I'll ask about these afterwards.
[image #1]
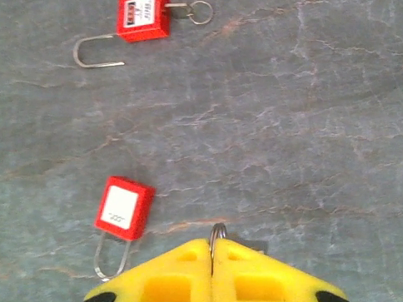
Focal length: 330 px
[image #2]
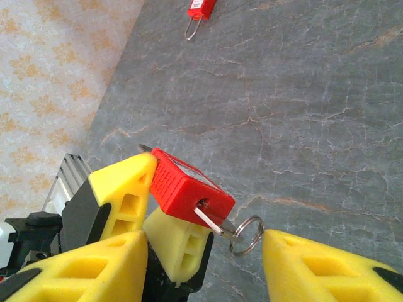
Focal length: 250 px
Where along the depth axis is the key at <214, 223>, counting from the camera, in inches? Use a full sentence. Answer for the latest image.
Along the camera's viewing axis, the key at <214, 223> is 4.5 inches out.
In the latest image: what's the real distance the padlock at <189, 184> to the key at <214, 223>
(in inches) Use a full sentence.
Between the padlock at <189, 184> and the key at <214, 223>, the distance is 0.8 inches.
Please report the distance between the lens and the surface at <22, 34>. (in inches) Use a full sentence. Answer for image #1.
Relative to the camera, the surface at <22, 34> sits at a depth of 14.2 inches.
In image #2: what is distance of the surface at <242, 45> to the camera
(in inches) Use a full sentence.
In camera coordinates, the surface at <242, 45> has a depth of 13.4 inches.
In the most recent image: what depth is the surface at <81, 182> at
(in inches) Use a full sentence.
The surface at <81, 182> is at a depth of 22.8 inches.
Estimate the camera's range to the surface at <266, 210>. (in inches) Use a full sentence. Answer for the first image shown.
Relative to the camera, the surface at <266, 210> sits at a depth of 10.2 inches.
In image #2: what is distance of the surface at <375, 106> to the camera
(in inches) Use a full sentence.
Measured from the camera, the surface at <375, 106> is 8.6 inches away.
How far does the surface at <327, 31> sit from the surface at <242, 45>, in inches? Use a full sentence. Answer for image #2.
The distance from the surface at <242, 45> to the surface at <327, 31> is 4.5 inches.
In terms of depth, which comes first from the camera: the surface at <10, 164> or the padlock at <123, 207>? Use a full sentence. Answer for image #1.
Comparing the surface at <10, 164> and the padlock at <123, 207>, the smaller distance from the camera belongs to the padlock at <123, 207>.
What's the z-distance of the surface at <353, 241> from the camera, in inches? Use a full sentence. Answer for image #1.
Along the camera's viewing axis, the surface at <353, 241> is 9.3 inches out.
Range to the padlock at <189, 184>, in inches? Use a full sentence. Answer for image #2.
The camera is separated from the padlock at <189, 184> by 4.5 inches.
